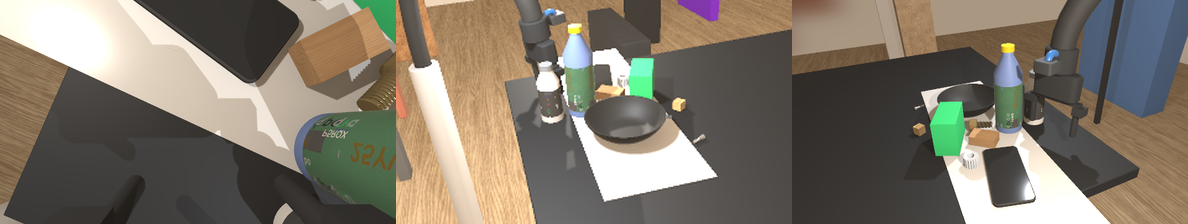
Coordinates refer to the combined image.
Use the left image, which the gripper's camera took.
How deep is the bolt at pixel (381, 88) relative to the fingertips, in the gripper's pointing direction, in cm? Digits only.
2.0
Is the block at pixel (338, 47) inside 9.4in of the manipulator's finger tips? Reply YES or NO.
YES
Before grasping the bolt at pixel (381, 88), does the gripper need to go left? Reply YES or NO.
NO
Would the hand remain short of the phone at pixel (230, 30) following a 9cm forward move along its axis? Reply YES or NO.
NO
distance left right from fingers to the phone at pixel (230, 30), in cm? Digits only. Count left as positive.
-2.1
